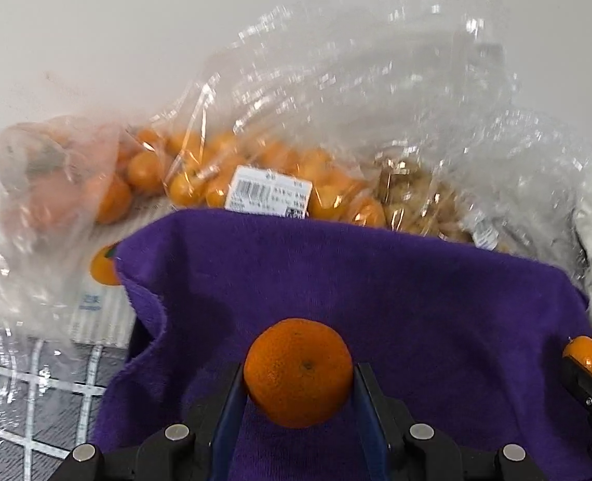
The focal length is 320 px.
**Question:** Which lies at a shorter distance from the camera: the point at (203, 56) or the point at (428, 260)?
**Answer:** the point at (428, 260)

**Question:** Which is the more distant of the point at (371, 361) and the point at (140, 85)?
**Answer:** the point at (140, 85)

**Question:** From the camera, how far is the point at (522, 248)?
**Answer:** approximately 232 mm

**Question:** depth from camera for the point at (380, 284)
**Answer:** approximately 204 mm

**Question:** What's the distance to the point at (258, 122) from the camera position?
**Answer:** approximately 234 mm

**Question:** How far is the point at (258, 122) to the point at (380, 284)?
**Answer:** approximately 149 mm

